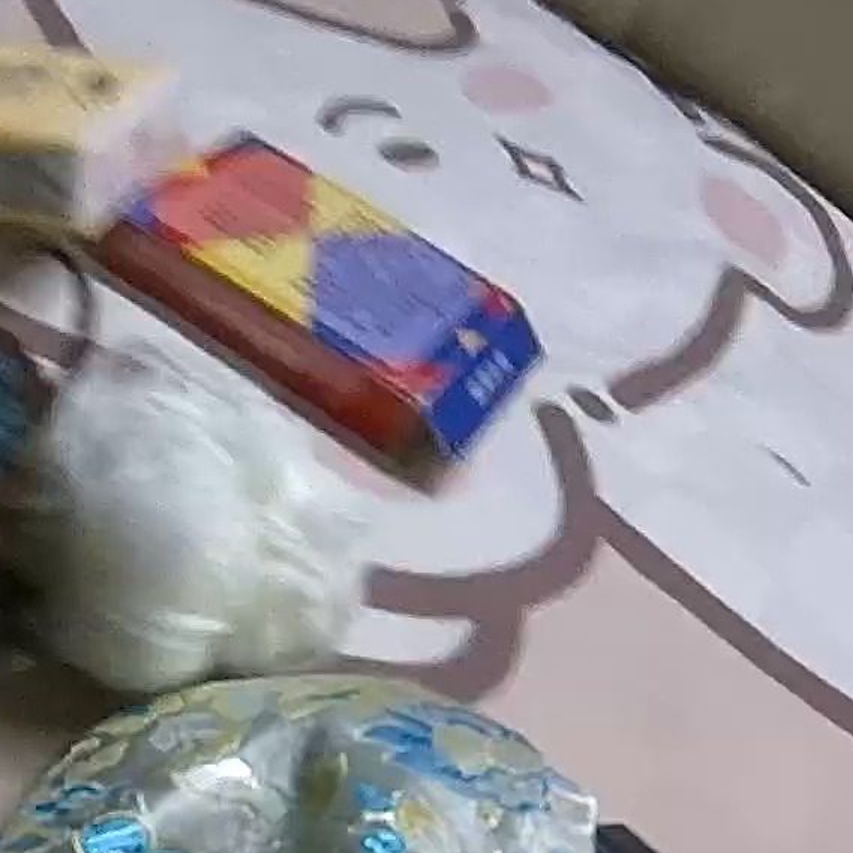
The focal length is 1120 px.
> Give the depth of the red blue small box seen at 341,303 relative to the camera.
25.6 cm.
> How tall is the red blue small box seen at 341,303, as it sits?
2.0 cm.
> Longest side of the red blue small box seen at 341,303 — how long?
10.1 cm.
